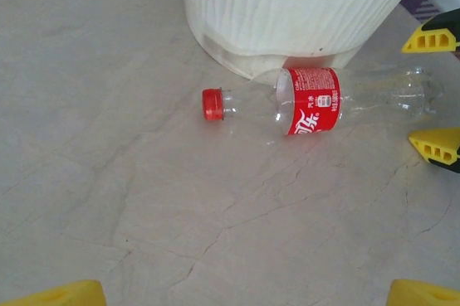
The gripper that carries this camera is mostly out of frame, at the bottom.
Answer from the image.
Operator: can u tell if the bottle seen at (315, 100) is left or right of gripper
Answer in a sentence.
Robot: For alignment with the bottle seen at (315, 100), the direction of travel is right.
Operator: can u tell if the bin seen at (298, 8) is left or right of gripper
Answer in a sentence.
Robot: For alignment with the bin seen at (298, 8), the direction of travel is right.
Operator: From the camera, how far is the bin seen at (298, 8), in m? Answer in a sentence.
Robot: From the lens, the bin seen at (298, 8) is about 0.261 meters away.
